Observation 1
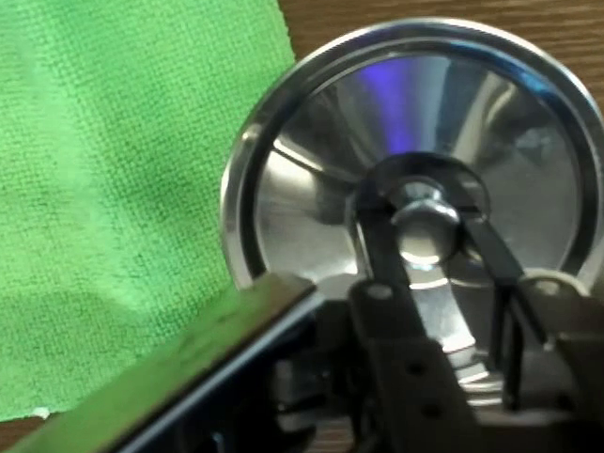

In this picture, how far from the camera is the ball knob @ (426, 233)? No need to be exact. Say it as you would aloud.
seventeen centimetres

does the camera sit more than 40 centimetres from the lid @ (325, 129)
no

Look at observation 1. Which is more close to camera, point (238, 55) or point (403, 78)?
point (403, 78)

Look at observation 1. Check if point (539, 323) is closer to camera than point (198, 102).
yes

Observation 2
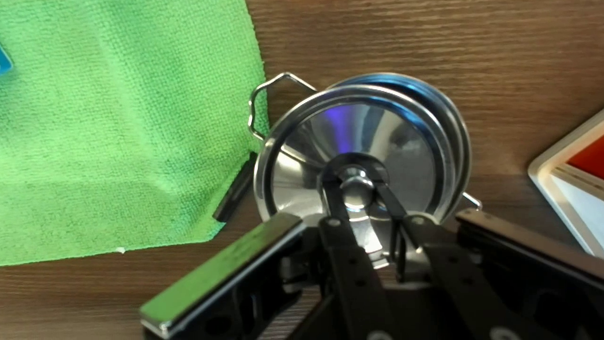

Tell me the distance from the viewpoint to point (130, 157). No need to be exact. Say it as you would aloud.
twenty-one centimetres

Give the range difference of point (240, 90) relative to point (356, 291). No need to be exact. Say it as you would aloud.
ten centimetres

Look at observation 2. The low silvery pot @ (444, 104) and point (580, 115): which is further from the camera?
point (580, 115)

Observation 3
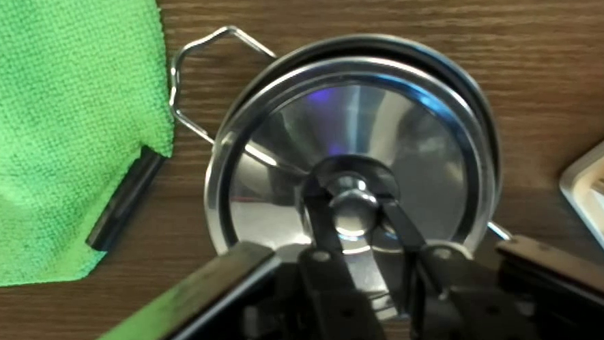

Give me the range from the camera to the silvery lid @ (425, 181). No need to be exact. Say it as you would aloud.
eighteen centimetres

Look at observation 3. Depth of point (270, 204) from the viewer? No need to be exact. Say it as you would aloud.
eighteen centimetres

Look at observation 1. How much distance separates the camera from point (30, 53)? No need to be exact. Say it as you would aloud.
twenty centimetres

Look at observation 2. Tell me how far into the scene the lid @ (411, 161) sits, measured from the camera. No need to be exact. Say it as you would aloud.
seventeen centimetres

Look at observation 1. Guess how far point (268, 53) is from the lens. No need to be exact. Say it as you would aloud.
twenty-one centimetres

